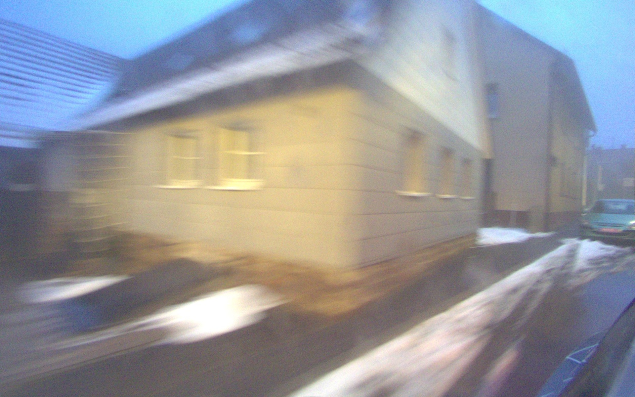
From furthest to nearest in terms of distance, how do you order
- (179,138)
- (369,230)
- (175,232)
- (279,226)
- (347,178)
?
(179,138) → (175,232) → (279,226) → (369,230) → (347,178)

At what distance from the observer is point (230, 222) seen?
4833 mm

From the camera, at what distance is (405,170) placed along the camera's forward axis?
474 cm

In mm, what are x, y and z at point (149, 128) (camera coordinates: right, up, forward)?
(-3157, 1228, 6354)

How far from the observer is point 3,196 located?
32.2 ft

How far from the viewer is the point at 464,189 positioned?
7696mm

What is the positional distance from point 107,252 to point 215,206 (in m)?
3.10

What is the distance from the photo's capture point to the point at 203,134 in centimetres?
531

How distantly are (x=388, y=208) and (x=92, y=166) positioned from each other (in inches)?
229

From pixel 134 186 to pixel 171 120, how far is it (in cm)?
182

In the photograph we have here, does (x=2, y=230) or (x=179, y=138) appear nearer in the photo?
(x=179, y=138)

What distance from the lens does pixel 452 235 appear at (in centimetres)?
691

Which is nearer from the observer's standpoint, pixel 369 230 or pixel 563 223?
pixel 369 230

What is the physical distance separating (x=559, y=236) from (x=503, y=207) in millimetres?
2641

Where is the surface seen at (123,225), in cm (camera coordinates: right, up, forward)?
(-404, -63, 699)

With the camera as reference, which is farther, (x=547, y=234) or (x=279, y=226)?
(x=547, y=234)

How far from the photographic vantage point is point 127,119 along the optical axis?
6.95 metres

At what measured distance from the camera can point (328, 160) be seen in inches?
149

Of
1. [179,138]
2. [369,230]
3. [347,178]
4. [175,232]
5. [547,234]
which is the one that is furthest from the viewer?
[547,234]

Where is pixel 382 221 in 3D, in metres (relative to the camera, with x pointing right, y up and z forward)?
(0.87, -0.33, 4.11)

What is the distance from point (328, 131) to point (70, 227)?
7167mm

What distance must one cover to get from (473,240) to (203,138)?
23.9 feet

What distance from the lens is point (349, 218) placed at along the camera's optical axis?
3570mm
